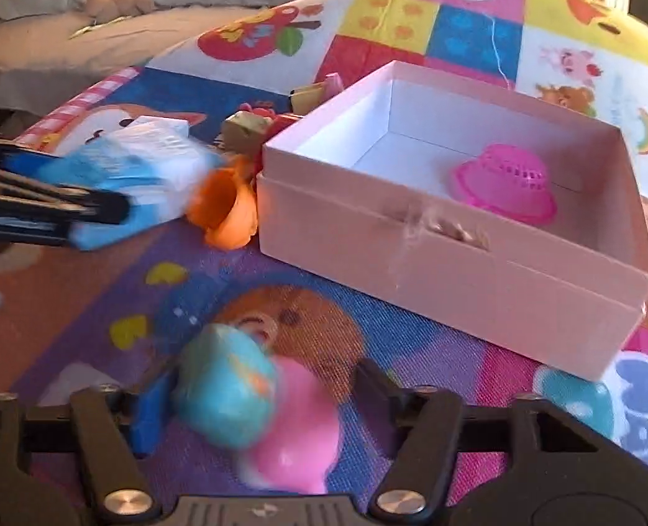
Need depth of the spot at (351, 192) from the camera. Report lengths in mm.
Answer: It's 208 millimeters away.
Between the small pink basket at (507, 179) and the open pink box at (445, 266), which is further from where the shot was taken?
Answer: The small pink basket is farther.
What's the z-distance of the spot at (327, 358) from the camera in mm?
Answer: Roughly 209 millimeters from the viewpoint.
I'm trying to tell which is farther from the camera, the spot at (359, 20) or the spot at (520, 289).
Answer: That's the spot at (359, 20).
Please report the distance between the lens and the spot at (345, 391). Report lengths in mm.
Answer: Approximately 195 millimeters.
